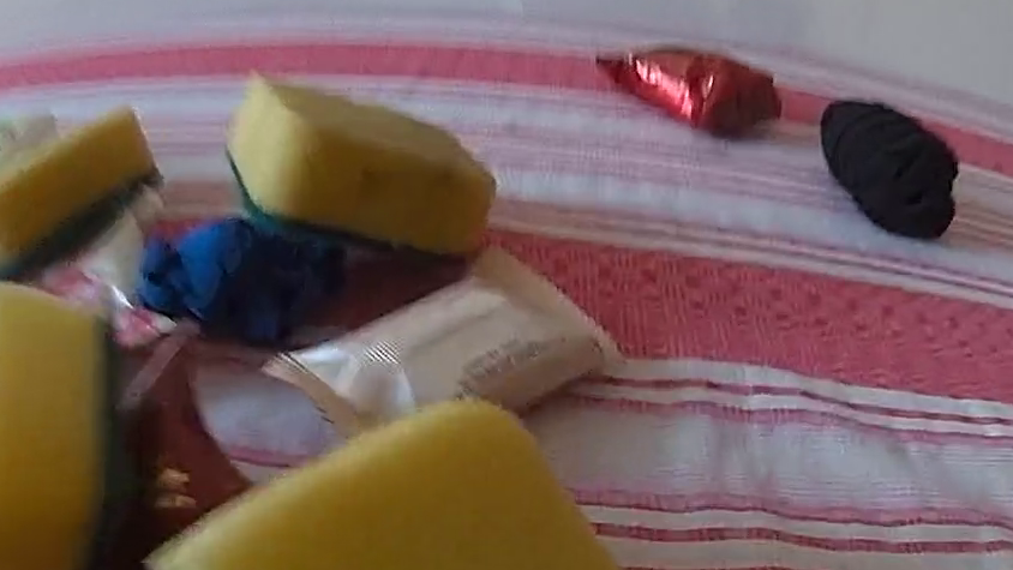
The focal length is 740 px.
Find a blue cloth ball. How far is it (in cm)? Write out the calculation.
Pixel: (241, 280)
Edge pixels: (226, 336), (254, 226)
Apparent size = √((254 - 226)² + (336 - 226)²) = 114 px
Physical size ≈ 3.1 cm
Depth = focal length · physical size / apparent size = 740 · 3.1 / 114 = 20.1 cm
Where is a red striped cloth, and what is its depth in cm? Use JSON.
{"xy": [961, 466], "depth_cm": 17.2}
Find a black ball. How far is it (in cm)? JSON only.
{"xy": [895, 166], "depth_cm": 23.5}
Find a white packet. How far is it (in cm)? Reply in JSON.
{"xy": [469, 346], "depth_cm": 17.2}
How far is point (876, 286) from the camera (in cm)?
22.6
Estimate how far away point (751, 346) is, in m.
0.201
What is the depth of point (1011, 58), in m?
0.353
